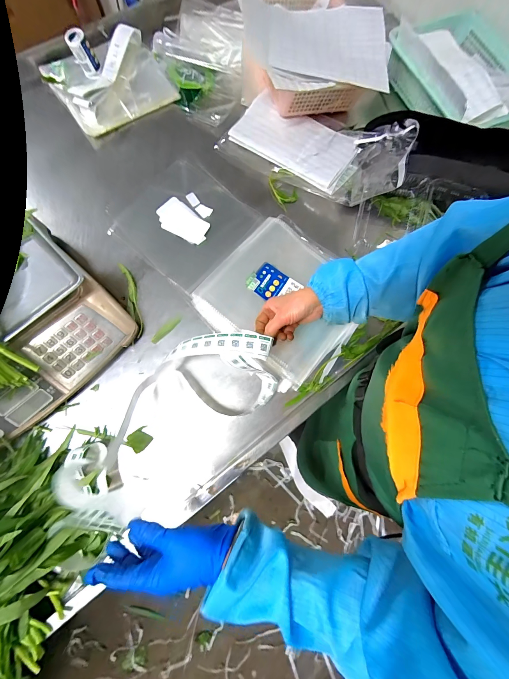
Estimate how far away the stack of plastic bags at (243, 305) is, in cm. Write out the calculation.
Endpoints: (232, 251), (331, 353)
Physical size ≈ 31.1 cm
Apparent size = √((331 − 232)² + (353 − 251)²) = 142 px
Focal length ≈ 270 px
Distance from the camera = focal length × physical size / apparent size = 270 × 31.1 / 142 = 59.1 cm
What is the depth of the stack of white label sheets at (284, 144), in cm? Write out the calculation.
Endpoints: (243, 114), (345, 170)
Physical size ≈ 30.6 cm
Apparent size = √((345 − 243)² + (170 − 114)²) = 116 px
Distance from the camera = focal length × physical size / apparent size = 270 × 30.6 / 116 = 71.2 cm
